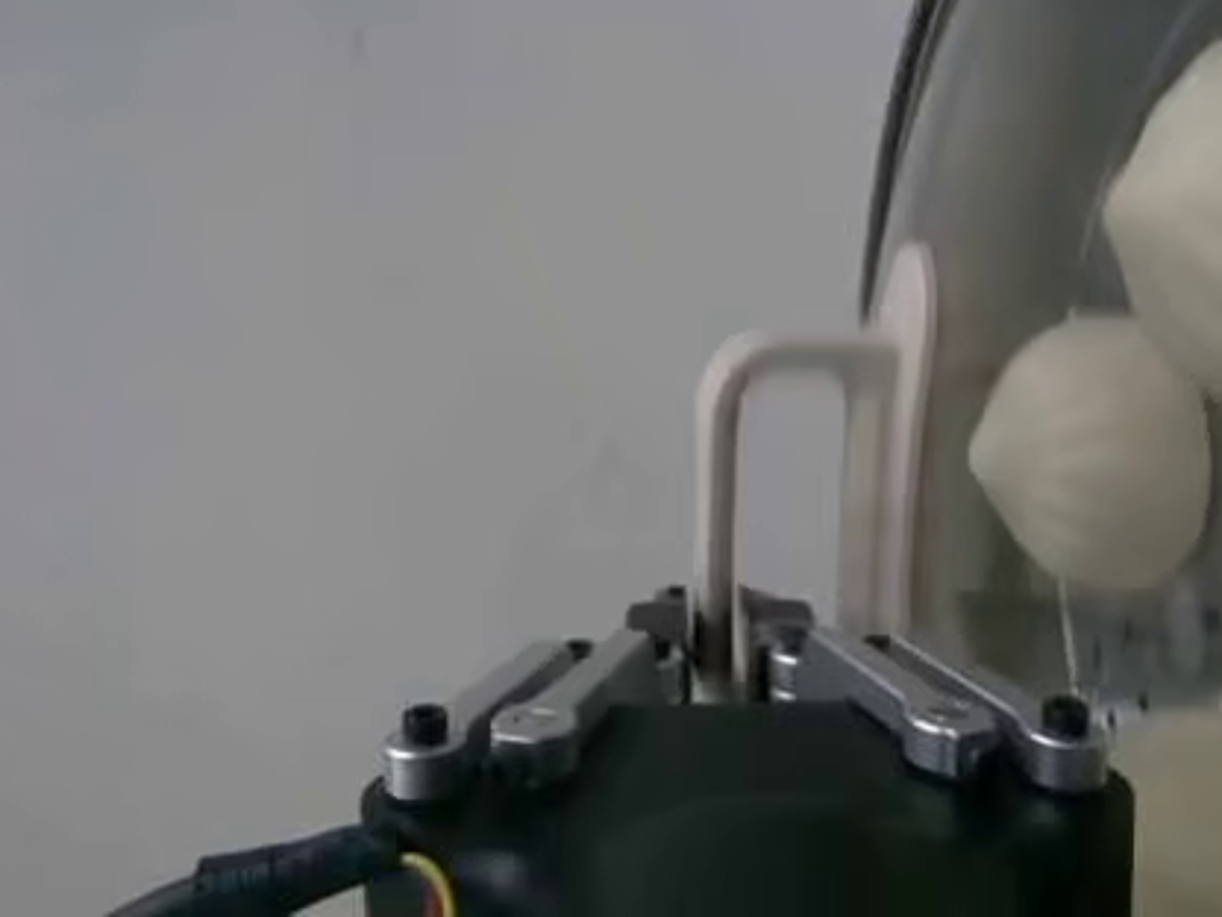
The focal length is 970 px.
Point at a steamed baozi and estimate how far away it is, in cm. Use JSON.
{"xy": [1088, 448], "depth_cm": 25.3}
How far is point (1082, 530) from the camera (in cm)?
25.6
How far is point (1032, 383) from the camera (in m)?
0.272
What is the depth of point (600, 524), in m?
0.555
